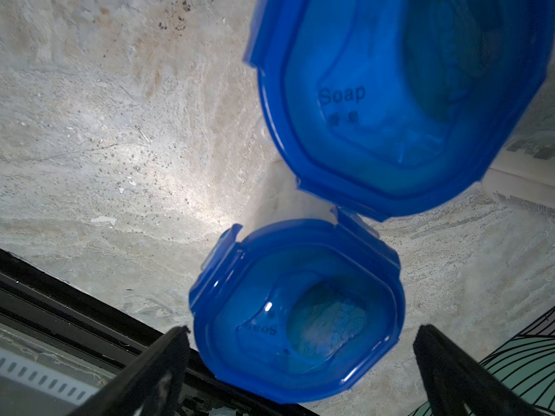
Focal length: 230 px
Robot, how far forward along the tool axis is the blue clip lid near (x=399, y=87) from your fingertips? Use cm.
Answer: 1.8 centimetres
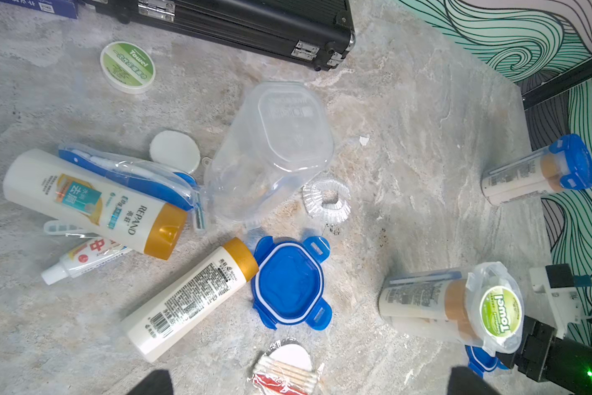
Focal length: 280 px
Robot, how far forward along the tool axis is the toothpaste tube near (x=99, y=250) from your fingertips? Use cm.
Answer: 13.1 centimetres
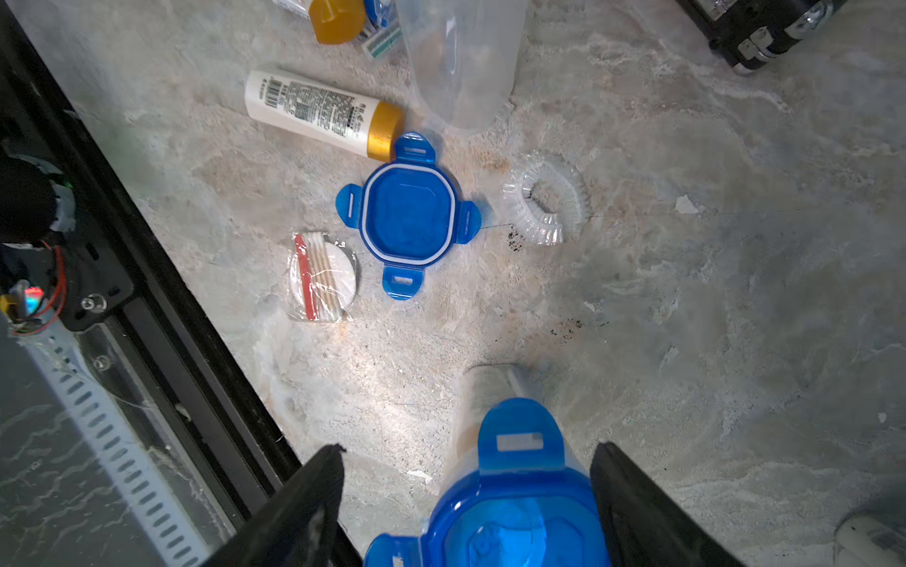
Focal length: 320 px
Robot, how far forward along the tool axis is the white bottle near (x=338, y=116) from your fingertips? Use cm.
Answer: 21.7 centimetres
